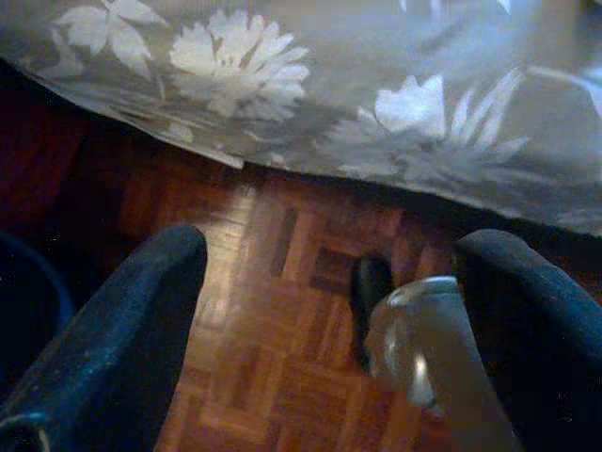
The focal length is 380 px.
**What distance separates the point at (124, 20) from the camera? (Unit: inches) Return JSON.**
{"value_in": 10.4}

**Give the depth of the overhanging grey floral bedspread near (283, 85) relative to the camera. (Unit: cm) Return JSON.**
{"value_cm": 26.8}

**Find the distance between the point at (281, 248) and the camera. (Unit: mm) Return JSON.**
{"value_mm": 668}

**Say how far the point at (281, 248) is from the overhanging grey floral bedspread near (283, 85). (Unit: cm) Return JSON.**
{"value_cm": 42.4}

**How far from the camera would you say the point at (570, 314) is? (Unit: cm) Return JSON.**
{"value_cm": 6.2}

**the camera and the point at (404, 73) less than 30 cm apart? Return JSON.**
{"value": true}

